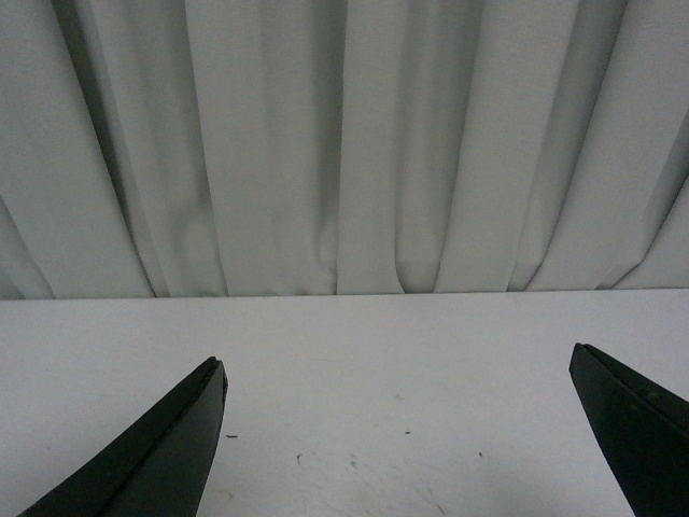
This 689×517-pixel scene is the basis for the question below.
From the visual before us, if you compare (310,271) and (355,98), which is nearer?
(355,98)

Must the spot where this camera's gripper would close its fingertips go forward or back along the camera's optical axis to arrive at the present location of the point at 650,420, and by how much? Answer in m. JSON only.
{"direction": "back", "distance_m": 0.028}

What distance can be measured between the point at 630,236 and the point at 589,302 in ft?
0.325

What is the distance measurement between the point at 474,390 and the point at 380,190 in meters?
0.228

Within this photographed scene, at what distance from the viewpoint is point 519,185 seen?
1.505ft

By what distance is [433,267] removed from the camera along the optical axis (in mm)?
548

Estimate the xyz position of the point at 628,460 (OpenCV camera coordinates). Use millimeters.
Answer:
(53, 37, 80)

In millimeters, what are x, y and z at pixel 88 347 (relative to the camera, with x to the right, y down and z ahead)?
(-298, 97, 494)

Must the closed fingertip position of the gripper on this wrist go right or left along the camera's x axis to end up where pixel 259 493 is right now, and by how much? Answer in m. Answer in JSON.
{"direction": "left", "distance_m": 0.076}

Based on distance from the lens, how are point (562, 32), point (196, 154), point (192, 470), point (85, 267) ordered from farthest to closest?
point (85, 267) → point (196, 154) → point (562, 32) → point (192, 470)

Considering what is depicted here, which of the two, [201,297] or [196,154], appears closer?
[196,154]

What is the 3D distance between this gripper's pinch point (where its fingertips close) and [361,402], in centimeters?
34.3

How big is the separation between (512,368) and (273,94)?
0.373 metres

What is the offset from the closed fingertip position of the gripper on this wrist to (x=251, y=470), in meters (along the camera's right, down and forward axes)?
(-0.087, 0.153, 0.261)

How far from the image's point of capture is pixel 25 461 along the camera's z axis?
14.69 inches

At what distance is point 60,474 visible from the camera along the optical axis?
0.362 metres

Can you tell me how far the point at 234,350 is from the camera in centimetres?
48.7

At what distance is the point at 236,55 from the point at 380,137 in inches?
5.94

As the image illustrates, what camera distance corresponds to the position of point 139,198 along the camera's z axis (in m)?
0.476

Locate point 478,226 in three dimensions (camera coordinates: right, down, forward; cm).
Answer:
(15.4, -4.3, 49.3)

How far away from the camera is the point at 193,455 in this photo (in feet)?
0.284

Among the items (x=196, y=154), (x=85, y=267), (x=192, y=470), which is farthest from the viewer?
(x=85, y=267)

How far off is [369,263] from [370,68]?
0.228 metres

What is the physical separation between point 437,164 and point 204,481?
16.82 inches

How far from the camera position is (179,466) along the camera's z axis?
8.2cm

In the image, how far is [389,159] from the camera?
43.5cm
